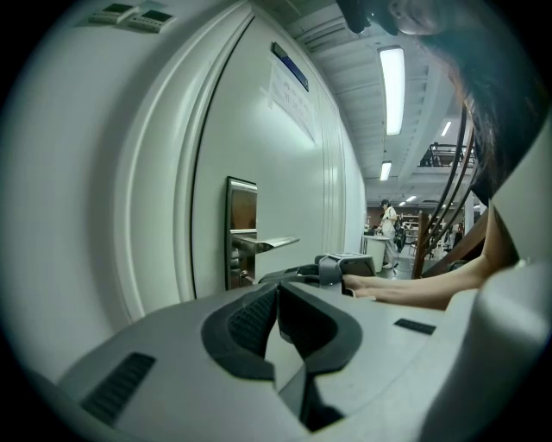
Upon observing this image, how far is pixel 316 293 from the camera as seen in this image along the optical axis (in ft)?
0.28

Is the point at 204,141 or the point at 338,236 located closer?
the point at 204,141

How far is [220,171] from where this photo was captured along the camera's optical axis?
0.22 m

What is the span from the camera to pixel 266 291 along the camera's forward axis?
0.09 m

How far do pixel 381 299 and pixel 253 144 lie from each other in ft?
1.21

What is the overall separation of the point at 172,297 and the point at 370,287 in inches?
11.26

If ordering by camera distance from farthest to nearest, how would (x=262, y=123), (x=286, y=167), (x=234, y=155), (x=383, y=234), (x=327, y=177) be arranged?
(x=383, y=234) > (x=327, y=177) > (x=286, y=167) > (x=262, y=123) > (x=234, y=155)

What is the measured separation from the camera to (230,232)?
0.23 metres

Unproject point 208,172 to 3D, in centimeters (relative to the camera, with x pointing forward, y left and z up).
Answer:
(20.4, 11.9, 8.3)

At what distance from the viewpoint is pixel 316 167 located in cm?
55.3

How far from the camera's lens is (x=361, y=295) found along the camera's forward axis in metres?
0.13

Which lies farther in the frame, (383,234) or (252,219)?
(383,234)

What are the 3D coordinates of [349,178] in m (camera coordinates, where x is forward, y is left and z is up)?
(1.311, -0.817, 0.468)

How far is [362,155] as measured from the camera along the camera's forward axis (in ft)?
7.98

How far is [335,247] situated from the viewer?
0.82 metres

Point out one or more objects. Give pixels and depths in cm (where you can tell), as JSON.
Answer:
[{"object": "plate", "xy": [241, 225], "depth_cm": 25.2}, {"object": "handle", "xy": [270, 244], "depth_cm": 23.4}, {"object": "hall", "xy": [389, 219]}]

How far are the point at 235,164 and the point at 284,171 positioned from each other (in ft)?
0.54

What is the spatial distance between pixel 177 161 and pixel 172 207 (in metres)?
0.07
